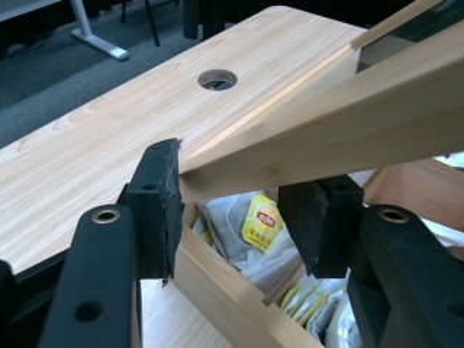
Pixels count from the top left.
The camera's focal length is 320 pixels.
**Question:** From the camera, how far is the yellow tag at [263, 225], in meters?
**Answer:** 0.193 meters

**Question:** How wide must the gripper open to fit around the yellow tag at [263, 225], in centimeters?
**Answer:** 2.3 centimeters

